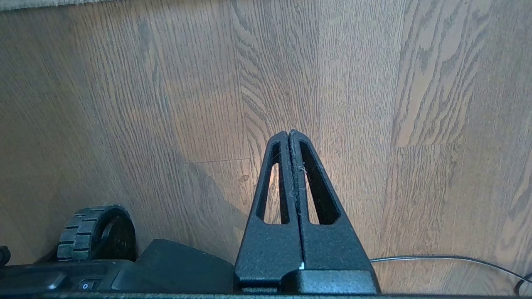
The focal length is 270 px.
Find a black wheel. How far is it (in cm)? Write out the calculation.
Location: (98, 231)
Edge pixels: (62, 233), (134, 232)
Apparent size = sqrt((134 - 62)^2 + (233 - 232)^2) = 72 px
Actual size ≈ 12.1 cm
Distance from the camera = focal length * actual size / apparent size = 270 * 12.1 / 72 = 45.4 cm
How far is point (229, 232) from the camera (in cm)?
55.4
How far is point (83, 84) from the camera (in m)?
0.437
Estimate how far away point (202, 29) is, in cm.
40.1
